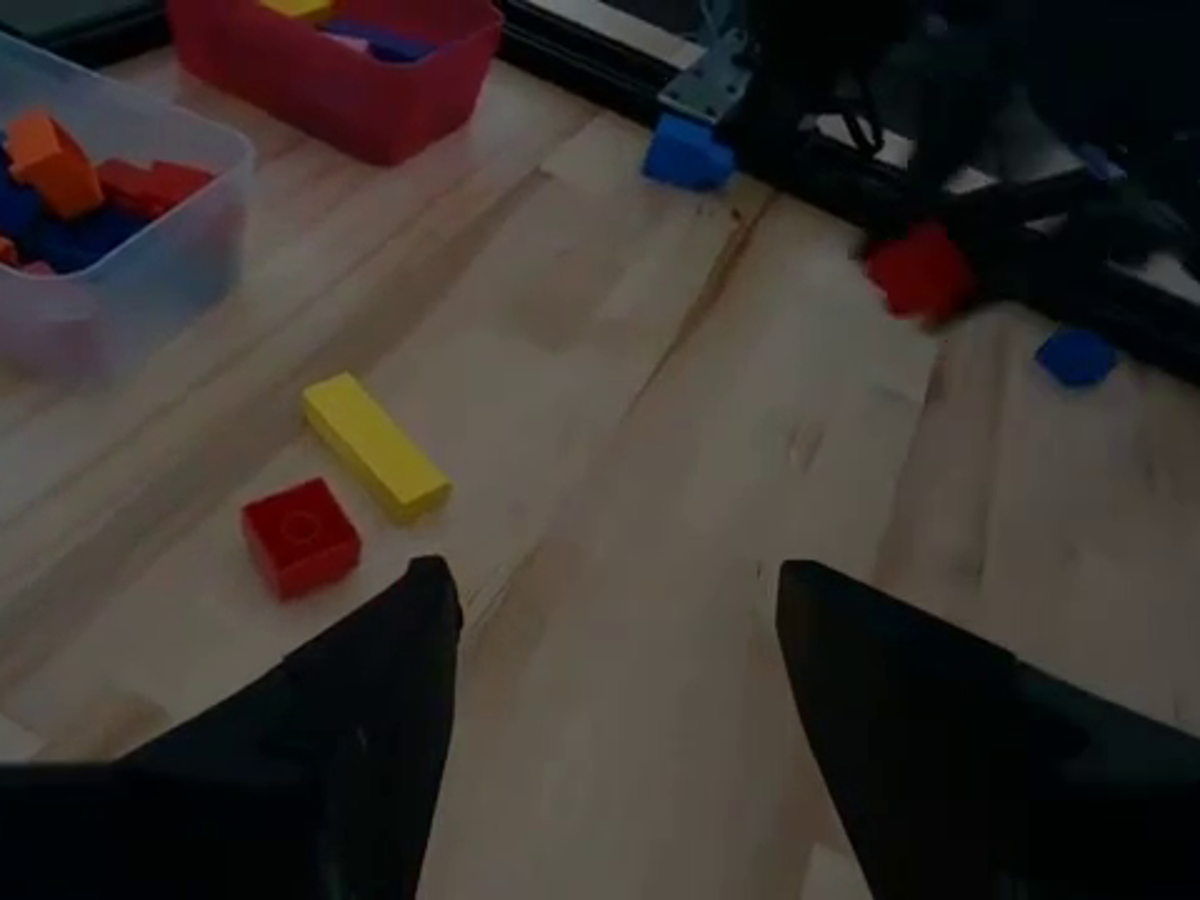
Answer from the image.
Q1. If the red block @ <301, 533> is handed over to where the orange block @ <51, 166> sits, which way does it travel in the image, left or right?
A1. left

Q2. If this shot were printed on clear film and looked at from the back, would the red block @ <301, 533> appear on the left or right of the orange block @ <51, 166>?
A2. left

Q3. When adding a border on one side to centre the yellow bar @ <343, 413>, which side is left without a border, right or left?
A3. right

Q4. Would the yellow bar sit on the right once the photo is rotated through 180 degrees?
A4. yes

